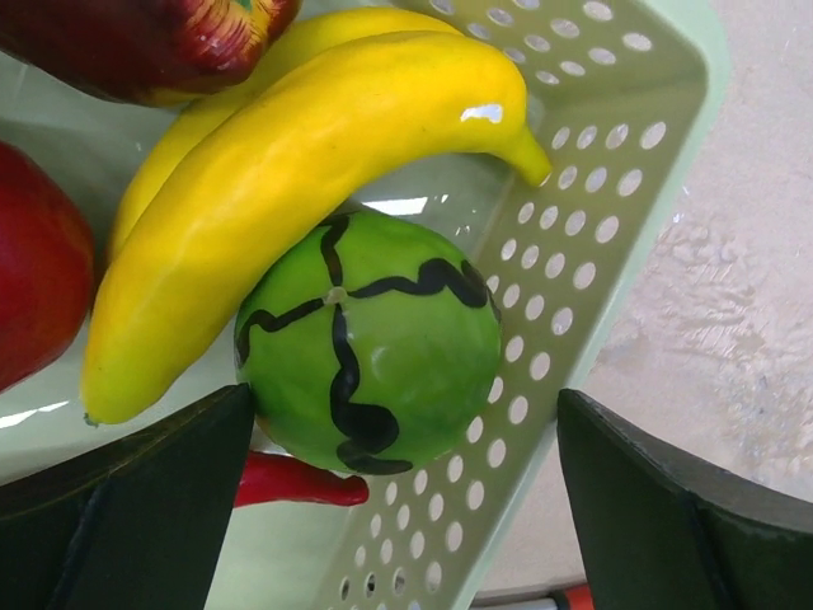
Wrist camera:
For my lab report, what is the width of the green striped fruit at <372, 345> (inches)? around 2.5 inches
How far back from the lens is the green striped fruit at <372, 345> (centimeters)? around 12.7 centimeters
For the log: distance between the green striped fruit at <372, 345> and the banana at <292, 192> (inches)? around 1.6 inches
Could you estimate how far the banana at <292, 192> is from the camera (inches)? around 5.2 inches
